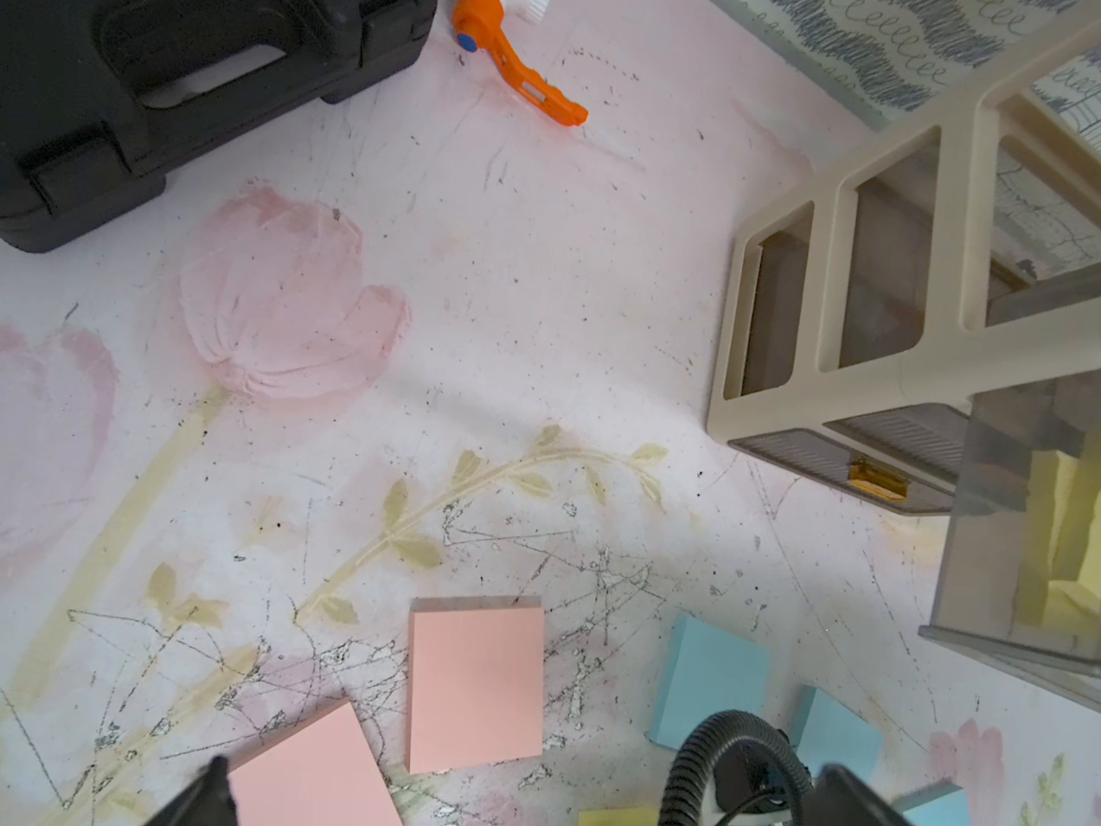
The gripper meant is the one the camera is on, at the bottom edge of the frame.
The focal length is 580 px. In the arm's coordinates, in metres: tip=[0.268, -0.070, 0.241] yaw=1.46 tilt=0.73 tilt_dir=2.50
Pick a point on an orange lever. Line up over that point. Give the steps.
Orange lever: at (479, 14)
Going straight down, the gripper lands at: (343, 639)
Gap right in the image: about 0.056 m
Gap up in the image: about 0.328 m
Image right, in the arm's axes = (cos(yaw), sin(yaw)) = (cos(1.46), sin(1.46)) = (0.111, 0.994)
Image up, in the arm's axes = (-sin(yaw), cos(yaw)) = (-0.994, 0.111)
Move = gap right * image right + gap up * image up = 0.056 * (0.111, 0.994) + 0.328 * (-0.994, 0.111) = (-0.320, 0.092) m
Target = tip + move = (0.268, -0.070) + (-0.320, 0.092) = (-0.052, 0.022) m
Length of the move = sqrt((-0.320)^2 + 0.092^2) = 0.333 m
Lined up before moving (within 0.02 m)? 0.333 >= 0.02, so no
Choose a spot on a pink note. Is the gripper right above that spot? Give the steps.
Pink note: at (318, 817)
Going straight down, the gripper lands at: (343, 639)
Gap right in the image: about -0.009 m
Gap up in the image: about -0.078 m
Image right, in the arm's axes = (cos(yaw), sin(yaw)) = (cos(1.46), sin(1.46)) = (0.111, 0.994)
Image up, in the arm's axes = (-sin(yaw), cos(yaw)) = (-0.994, 0.111)
Move = gap right * image right + gap up * image up = -0.009 * (0.111, 0.994) + (-0.078) * (-0.994, 0.111) = (0.077, -0.018) m
Target = tip + move = (0.268, -0.070) + (0.077, -0.018) = (0.345, -0.088) m
Length of the move = sqrt(0.077^2 + (-0.018)^2) = 0.079 m
Lined up (within 0.02 m)? 0.079 >= 0.02, so no
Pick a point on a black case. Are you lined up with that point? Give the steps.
Black case: at (7, 60)
Going straight down, the gripper lands at: (343, 639)
Gap right in the image: about -0.135 m
Gap up in the image: about 0.204 m
Image right, in the arm's axes = (cos(yaw), sin(yaw)) = (cos(1.46), sin(1.46)) = (0.111, 0.994)
Image up, in the arm's axes = (-sin(yaw), cos(yaw)) = (-0.994, 0.111)
Move = gap right * image right + gap up * image up = -0.135 * (0.111, 0.994) + 0.204 * (-0.994, 0.111) = (-0.218, -0.112) m
Target = tip + move = (0.268, -0.070) + (-0.218, -0.112) = (0.050, -0.182) m
Length of the move = sqrt((-0.218)^2 + (-0.112)^2) = 0.245 m
Lined up (within 0.02 m)? 0.245 >= 0.02, so no
